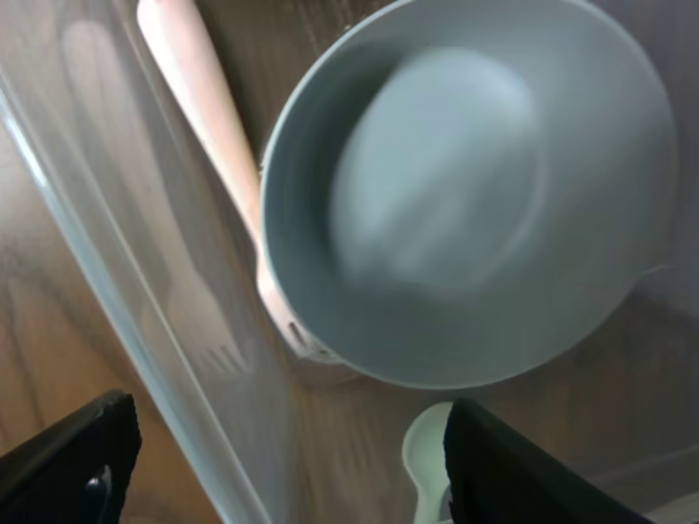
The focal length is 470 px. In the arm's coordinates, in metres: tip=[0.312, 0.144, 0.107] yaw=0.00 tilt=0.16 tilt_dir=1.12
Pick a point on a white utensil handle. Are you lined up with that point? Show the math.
White utensil handle: pixel (175, 31)
Spot straight below the gripper: (268, 264)
Offset right in the picture ~ -0.034 m
Offset up in the picture ~ 0.093 m
Picture right, in the arm's axes = (cos(yaw), sin(yaw)) = (cos(0.00), sin(0.00)) = (1.000, 0.000)
Picture up, in the arm's axes = (-sin(yaw), cos(yaw)) = (0.000, 1.000)
Move = offset right * picture right + offset up * picture up = -0.034 * (1.000, 0.000) + 0.093 * (0.000, 1.000) = (-0.034, 0.093) m
New position = tip + move = (0.312, 0.144) + (-0.034, 0.093) = (0.278, 0.237) m
Distance to move = sqrt((-0.034)**2 + 0.093**2) = 0.099 m
Lined up (within 0.02 m)? 0.099 >= 0.02, so no
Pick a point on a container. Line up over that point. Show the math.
Container: pixel (637, 406)
Spot straight below the gripper: (268, 264)
Offset right in the picture ~ 0.186 m
Offset up in the picture ~ -0.078 m
Picture right, in the arm's axes = (cos(yaw), sin(yaw)) = (cos(0.00), sin(0.00)) = (1.000, 0.000)
Picture up, in the arm's axes = (-sin(yaw), cos(yaw)) = (0.000, 1.000)
Move = offset right * picture right + offset up * picture up = 0.186 * (1.000, 0.000) + (-0.078) * (0.000, 1.000) = (0.186, -0.078) m
New position = tip + move = (0.312, 0.144) + (0.186, -0.078) = (0.498, 0.066) m
Distance to move = sqrt(0.186**2 + (-0.078)**2) = 0.202 m
Lined up already (within 0.02 m)? 0.202 >= 0.02, so no
